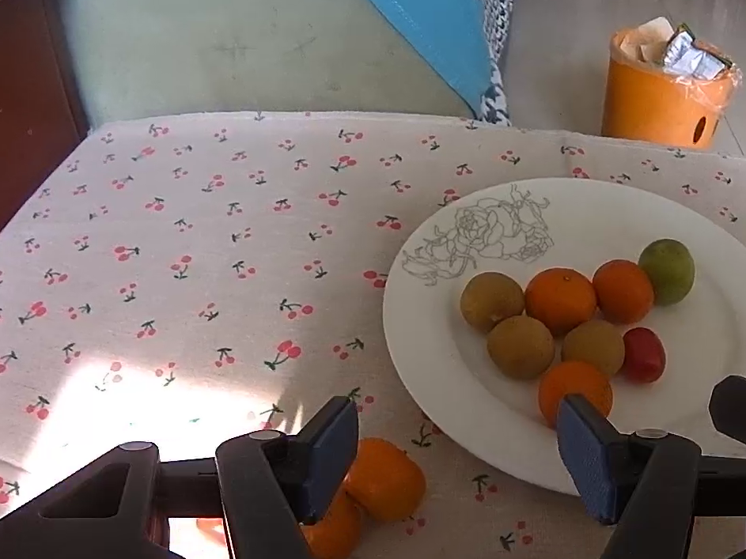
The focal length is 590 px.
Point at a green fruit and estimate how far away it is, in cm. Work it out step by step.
Pixel: (667, 263)
Opposite edges: (656, 241), (682, 299)
Apparent span = √((682 - 656)² + (299 - 241)²) = 64 px
Actual span ≈ 3.2 cm
Depth = focal length · actual span / apparent span = 590 · 3.2 / 64 = 29.5 cm
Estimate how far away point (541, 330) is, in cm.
25.1
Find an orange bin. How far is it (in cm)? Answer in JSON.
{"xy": [654, 106], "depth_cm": 77.1}
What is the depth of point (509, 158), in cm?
39.3
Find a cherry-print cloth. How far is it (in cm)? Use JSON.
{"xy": [183, 292], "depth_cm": 29.1}
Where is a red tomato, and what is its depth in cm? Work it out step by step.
Pixel: (645, 353)
Opposite edges: (641, 383), (646, 328)
Apparent span = √((646 - 641)² + (383 - 328)²) = 55 px
Actual span ≈ 2.5 cm
Depth = focal length · actual span / apparent span = 590 · 2.5 / 55 = 26.8 cm
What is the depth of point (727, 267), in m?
0.307
